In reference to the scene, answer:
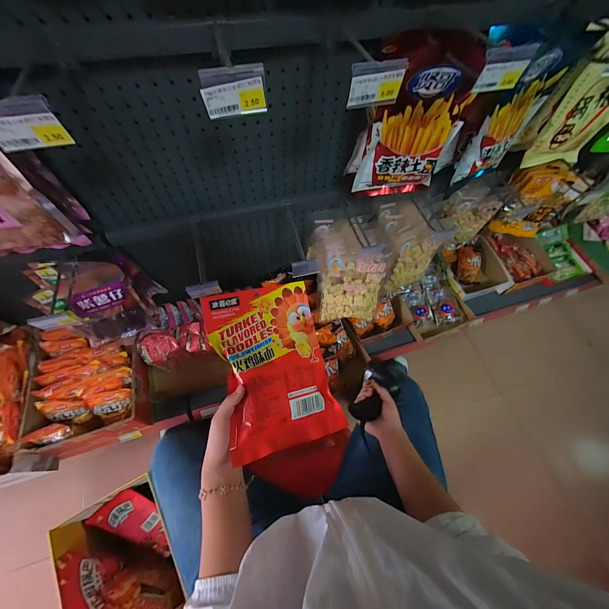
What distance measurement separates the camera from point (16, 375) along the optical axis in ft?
2.350

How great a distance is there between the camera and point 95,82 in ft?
1.310

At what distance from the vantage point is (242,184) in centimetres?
61.8

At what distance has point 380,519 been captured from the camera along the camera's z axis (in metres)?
0.250

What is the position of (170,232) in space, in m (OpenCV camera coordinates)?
(-0.315, -0.169, 0.662)

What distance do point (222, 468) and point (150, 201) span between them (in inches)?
20.43

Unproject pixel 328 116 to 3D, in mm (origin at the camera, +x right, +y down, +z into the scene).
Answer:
(45, -358, 538)

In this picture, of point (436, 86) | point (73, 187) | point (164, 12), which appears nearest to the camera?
point (164, 12)

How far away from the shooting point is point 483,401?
3.696 feet

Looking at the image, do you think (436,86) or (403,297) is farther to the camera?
(403,297)

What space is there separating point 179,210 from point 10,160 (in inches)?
10.65

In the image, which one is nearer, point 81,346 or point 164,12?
point 164,12

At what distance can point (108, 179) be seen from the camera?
517 millimetres

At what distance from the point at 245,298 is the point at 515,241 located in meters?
1.149

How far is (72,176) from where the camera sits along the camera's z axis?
0.497 m

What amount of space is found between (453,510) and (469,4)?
2.408ft

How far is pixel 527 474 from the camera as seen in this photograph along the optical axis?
100.6 centimetres

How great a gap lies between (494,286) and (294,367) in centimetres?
97.4

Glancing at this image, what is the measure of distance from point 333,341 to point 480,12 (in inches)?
28.35

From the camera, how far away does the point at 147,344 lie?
792 mm

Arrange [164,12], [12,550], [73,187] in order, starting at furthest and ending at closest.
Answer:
[12,550] > [73,187] > [164,12]

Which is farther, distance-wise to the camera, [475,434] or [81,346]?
[475,434]

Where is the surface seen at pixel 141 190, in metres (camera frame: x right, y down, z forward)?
(-0.319, -0.223, 0.552)
